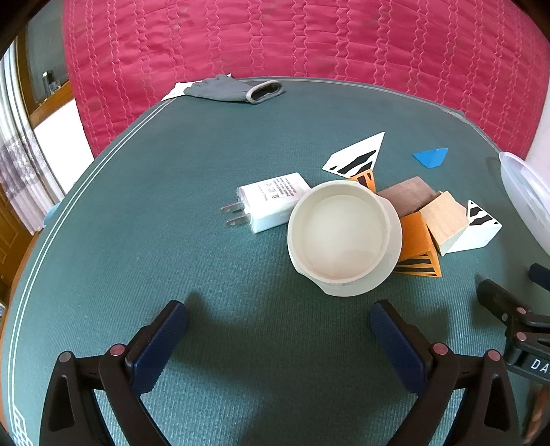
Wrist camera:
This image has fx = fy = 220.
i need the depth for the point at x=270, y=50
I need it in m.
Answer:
0.404 meters
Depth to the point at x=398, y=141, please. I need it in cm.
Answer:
23.3 centimeters
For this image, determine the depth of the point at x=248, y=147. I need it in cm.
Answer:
21.8 centimeters
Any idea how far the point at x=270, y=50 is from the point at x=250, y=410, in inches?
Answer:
23.3 inches
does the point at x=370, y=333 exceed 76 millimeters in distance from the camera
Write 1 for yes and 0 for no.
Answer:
1
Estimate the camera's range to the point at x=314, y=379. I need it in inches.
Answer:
3.4 inches
